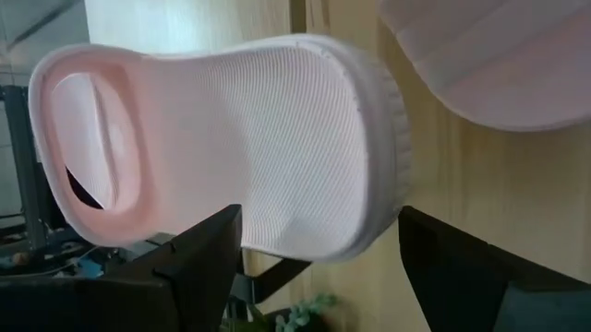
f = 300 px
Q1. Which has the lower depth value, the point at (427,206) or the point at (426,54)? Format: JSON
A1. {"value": "point at (426,54)"}

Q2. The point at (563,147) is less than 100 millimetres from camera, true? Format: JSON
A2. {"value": false}

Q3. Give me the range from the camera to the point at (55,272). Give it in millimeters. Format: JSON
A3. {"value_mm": 2433}

